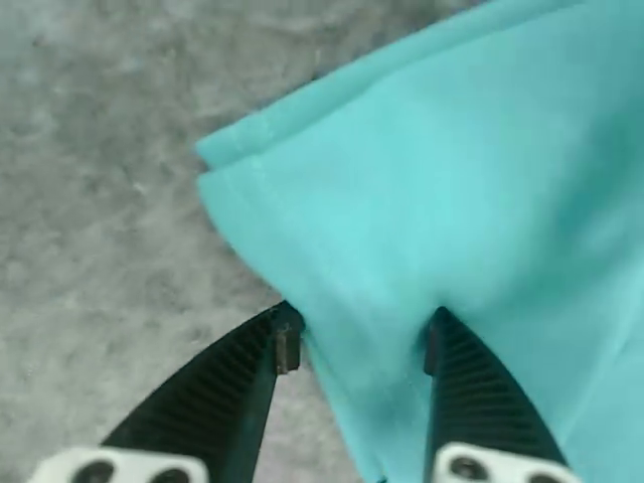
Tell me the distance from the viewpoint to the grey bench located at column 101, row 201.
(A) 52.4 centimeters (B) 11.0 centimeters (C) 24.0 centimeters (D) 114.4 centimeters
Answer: B
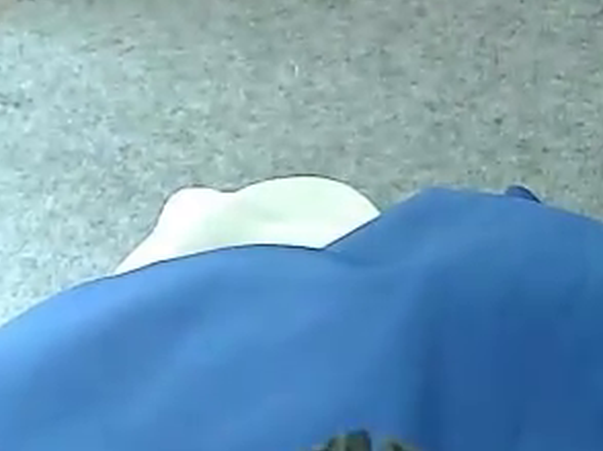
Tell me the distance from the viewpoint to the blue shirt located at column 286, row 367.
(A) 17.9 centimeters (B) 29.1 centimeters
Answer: B
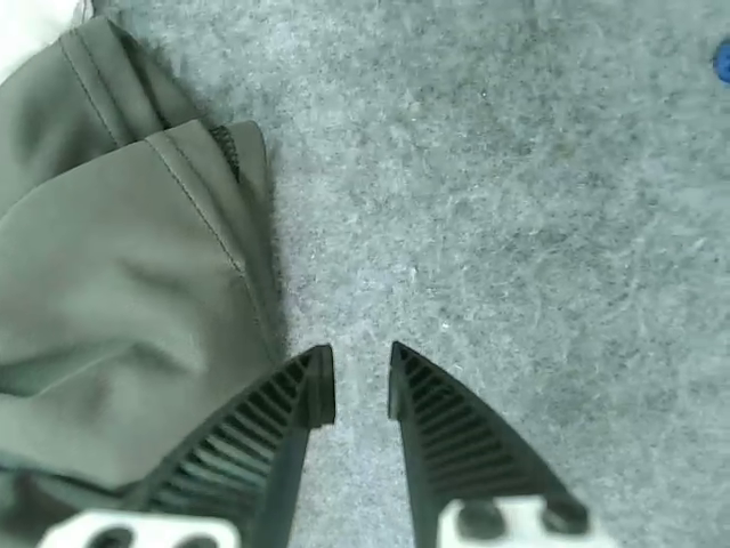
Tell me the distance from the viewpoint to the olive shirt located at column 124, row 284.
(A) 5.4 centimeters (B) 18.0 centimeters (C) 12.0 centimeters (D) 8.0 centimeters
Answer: B
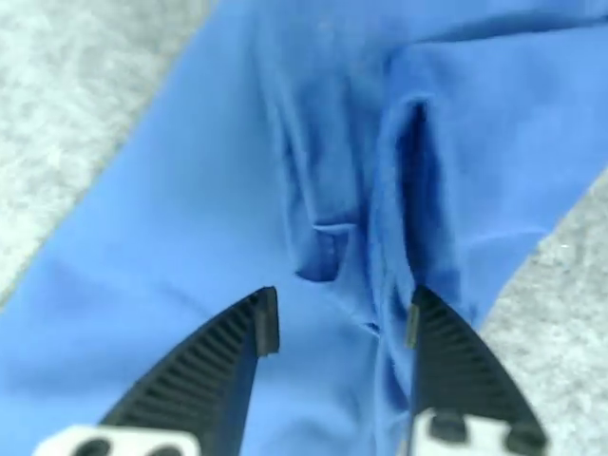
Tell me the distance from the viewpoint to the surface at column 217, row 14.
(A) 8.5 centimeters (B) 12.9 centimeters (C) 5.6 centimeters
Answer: B
